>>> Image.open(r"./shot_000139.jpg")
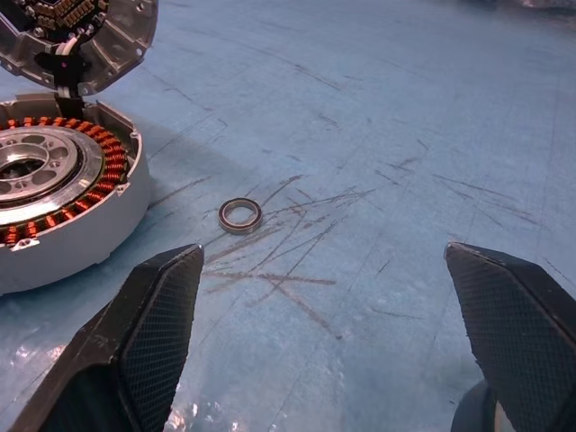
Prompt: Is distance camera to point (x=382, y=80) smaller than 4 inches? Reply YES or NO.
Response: NO

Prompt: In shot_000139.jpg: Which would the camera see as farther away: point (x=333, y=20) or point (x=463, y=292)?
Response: The farther one is point (x=333, y=20).

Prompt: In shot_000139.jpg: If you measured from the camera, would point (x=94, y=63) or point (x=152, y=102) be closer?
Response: Point (x=94, y=63), by the look of it.

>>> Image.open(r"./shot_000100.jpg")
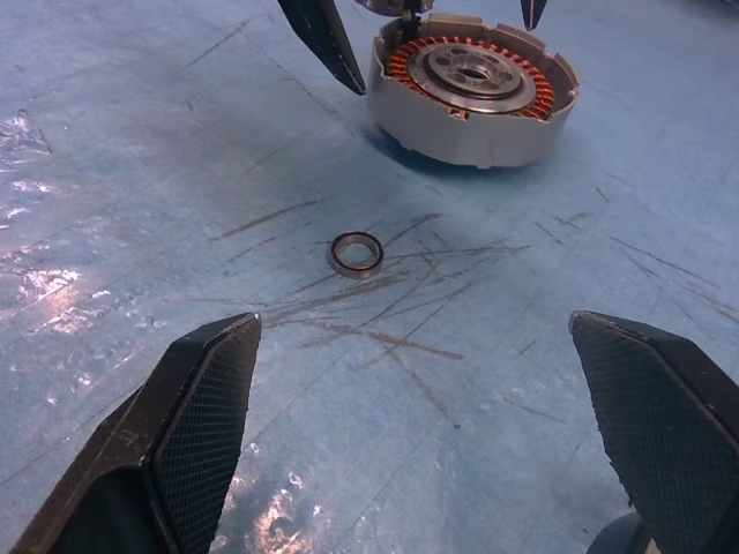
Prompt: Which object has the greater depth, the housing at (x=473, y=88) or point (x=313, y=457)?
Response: I think the housing at (x=473, y=88).

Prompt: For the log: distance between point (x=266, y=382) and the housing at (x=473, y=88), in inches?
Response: It comes to 6.1 inches.

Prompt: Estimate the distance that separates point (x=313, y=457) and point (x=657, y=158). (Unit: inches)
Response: Close to 9.3 inches.

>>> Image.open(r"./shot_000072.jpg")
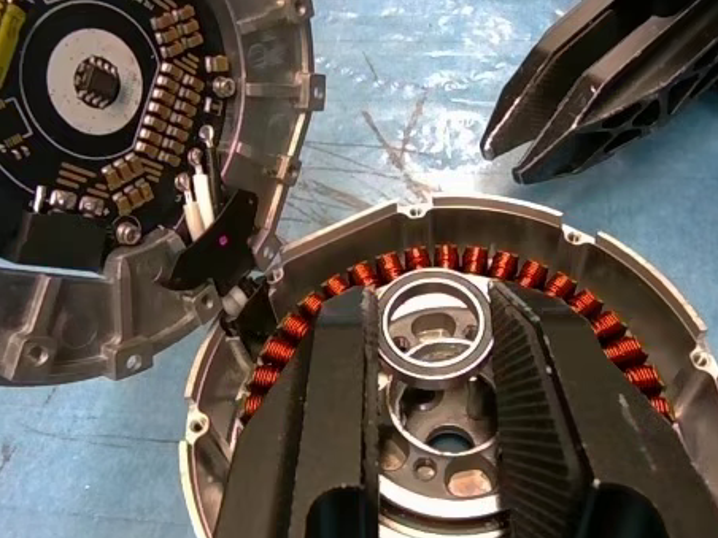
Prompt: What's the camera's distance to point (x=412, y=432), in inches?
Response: 4.3 inches.

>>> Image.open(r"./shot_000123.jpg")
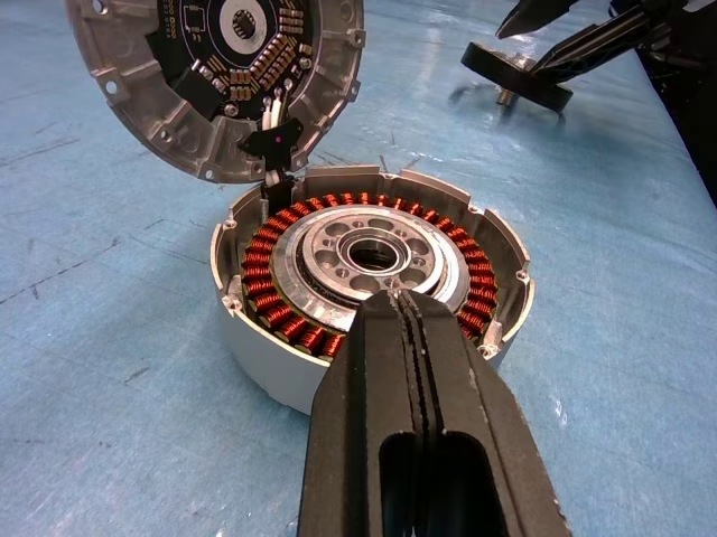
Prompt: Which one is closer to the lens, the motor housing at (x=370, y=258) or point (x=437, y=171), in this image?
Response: It looks like the motor housing at (x=370, y=258) is nearer.

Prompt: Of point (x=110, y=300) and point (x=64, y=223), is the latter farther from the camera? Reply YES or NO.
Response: YES

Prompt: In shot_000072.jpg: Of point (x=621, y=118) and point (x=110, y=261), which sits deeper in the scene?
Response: It's point (x=621, y=118).

